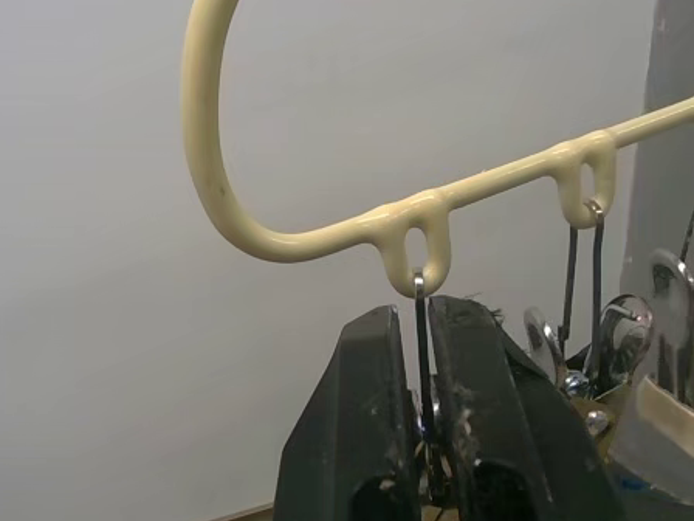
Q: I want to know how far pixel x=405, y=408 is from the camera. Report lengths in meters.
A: Around 0.075 m.
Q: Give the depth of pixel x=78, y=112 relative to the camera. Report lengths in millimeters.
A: 543 mm or so.
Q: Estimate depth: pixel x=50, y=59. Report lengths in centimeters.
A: Close to 52.3 cm.
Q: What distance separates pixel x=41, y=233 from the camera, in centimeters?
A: Roughly 56.5 cm from the viewpoint.
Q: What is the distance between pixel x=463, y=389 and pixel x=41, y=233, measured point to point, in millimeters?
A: Roughly 573 mm in a straight line.
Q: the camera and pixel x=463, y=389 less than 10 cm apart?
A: Yes
